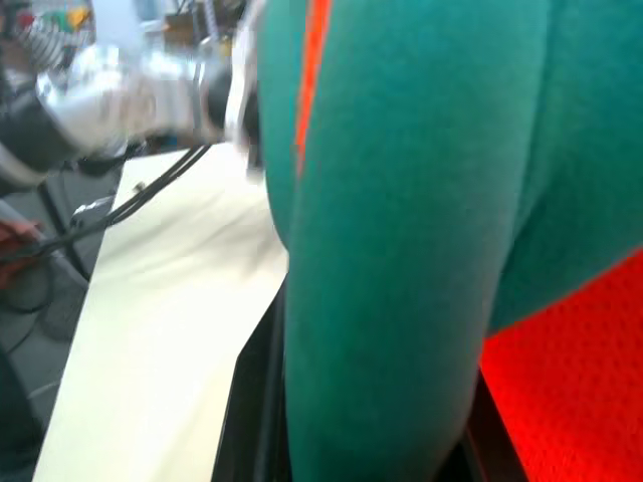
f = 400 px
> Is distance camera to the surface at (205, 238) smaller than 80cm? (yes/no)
Yes
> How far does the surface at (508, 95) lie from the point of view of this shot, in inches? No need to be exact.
2in
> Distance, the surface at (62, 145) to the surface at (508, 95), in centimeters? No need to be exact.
33cm
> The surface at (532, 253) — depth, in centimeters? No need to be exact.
6cm
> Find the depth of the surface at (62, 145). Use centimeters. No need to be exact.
29cm
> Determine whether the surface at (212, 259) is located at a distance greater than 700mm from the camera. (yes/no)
No
